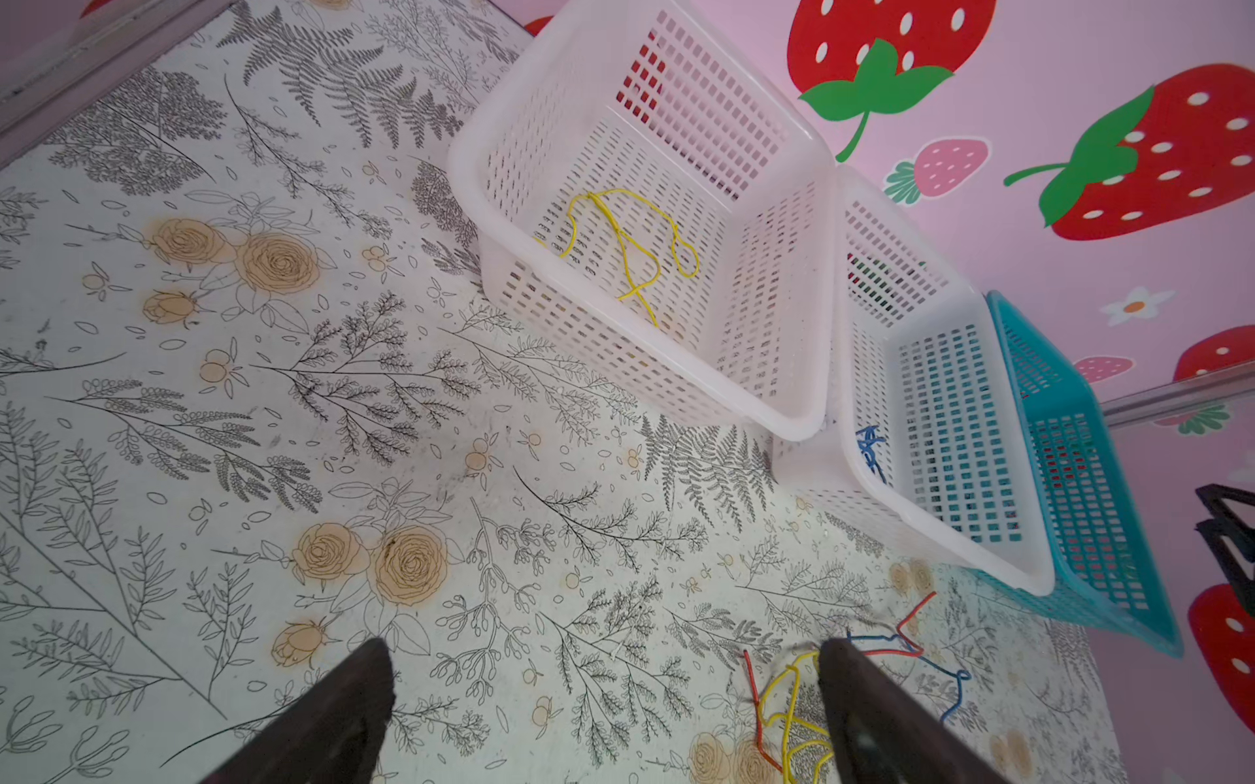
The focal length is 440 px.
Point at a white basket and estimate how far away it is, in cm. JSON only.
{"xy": [629, 102], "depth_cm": 45.3}
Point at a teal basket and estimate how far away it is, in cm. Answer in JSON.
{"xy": [1069, 447], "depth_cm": 61.7}
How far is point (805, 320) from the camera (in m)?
0.335
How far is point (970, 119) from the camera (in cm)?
45.5
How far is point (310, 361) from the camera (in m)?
0.251
